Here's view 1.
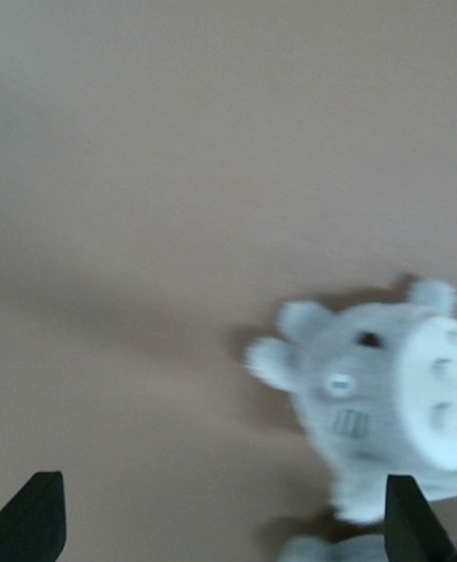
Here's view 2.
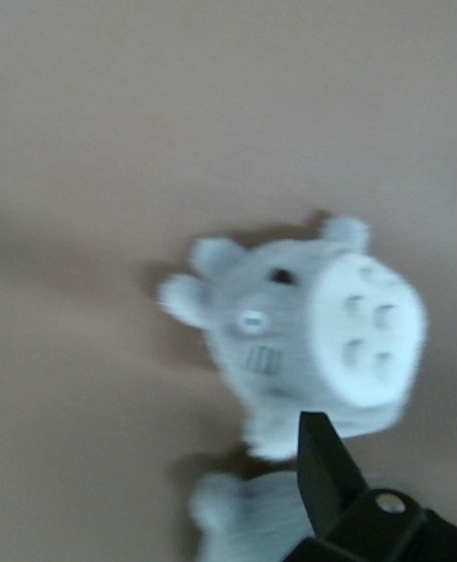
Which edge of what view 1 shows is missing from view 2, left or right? Left.
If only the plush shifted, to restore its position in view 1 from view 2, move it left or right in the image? Right.
